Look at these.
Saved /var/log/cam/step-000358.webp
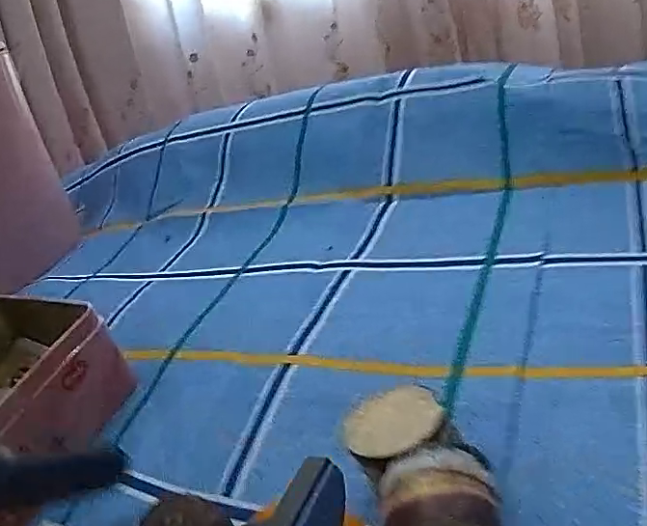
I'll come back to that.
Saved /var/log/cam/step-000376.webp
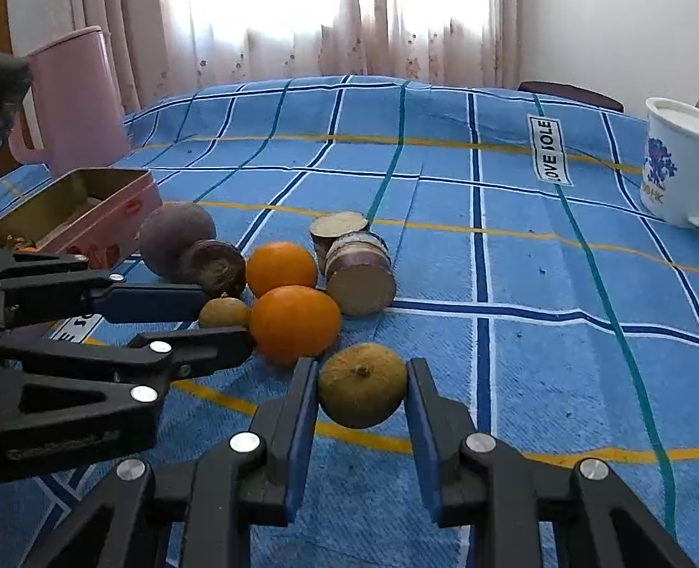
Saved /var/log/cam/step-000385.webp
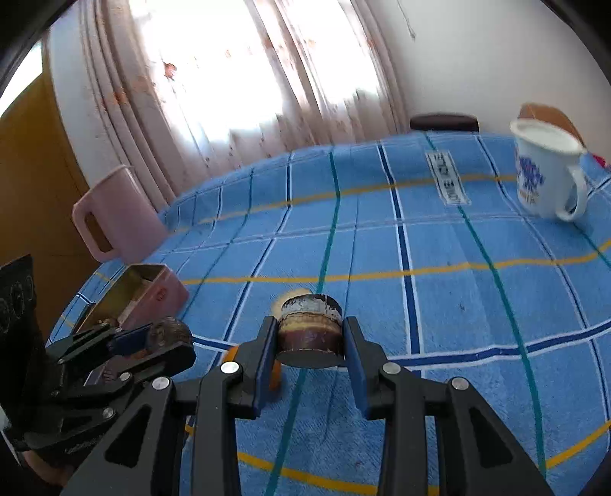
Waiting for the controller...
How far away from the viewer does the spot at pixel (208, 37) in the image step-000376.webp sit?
about 0.946 meters
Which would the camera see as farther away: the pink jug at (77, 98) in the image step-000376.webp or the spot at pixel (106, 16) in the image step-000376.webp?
the spot at pixel (106, 16) in the image step-000376.webp
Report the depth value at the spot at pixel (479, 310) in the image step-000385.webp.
about 0.128 meters
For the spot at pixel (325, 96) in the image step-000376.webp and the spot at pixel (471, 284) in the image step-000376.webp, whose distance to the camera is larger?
the spot at pixel (325, 96) in the image step-000376.webp
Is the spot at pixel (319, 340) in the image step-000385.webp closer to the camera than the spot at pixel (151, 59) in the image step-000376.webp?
yes
